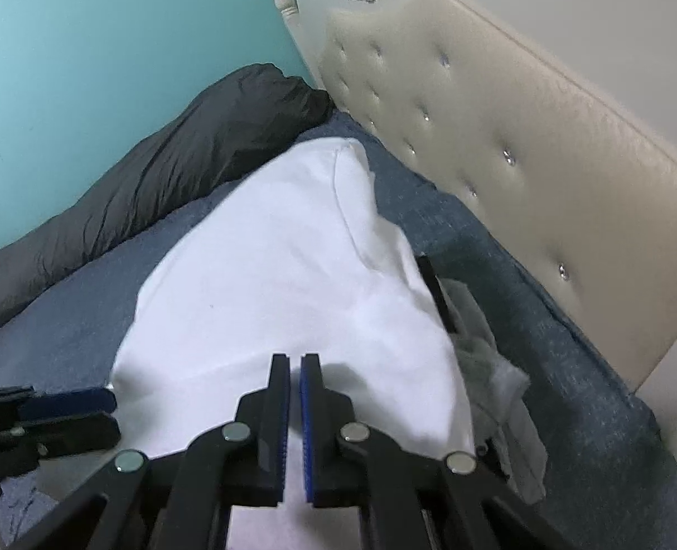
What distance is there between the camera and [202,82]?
1.088 metres

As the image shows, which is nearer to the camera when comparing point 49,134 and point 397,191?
point 397,191

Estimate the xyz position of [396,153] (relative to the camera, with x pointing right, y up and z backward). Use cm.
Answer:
(13.3, 26.7, -73.3)

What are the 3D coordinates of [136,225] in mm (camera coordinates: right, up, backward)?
(-671, 170, -1016)

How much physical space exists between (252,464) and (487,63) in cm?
37.9

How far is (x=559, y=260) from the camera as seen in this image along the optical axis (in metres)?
0.328

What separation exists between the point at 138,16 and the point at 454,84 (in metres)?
1.210

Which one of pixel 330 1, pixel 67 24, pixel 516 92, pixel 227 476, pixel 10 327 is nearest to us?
pixel 227 476

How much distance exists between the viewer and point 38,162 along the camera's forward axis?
0.992 metres

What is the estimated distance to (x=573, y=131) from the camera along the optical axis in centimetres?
22.6

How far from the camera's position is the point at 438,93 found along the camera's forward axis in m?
0.418

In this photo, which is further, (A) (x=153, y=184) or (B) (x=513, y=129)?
(A) (x=153, y=184)

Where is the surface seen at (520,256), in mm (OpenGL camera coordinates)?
(238, 24, -408)

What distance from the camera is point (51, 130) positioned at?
951 millimetres

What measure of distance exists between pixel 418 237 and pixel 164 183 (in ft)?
2.751

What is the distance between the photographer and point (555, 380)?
0.289 m

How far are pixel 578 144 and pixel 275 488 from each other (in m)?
0.315

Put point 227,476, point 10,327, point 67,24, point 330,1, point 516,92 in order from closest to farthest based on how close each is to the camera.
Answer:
point 227,476 → point 516,92 → point 330,1 → point 67,24 → point 10,327

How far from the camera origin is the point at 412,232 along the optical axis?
54.2cm

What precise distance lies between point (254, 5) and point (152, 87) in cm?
49.7

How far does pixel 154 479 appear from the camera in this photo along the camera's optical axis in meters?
0.060

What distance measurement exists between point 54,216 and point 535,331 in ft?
5.266

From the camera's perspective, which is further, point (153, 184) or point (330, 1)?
point (153, 184)
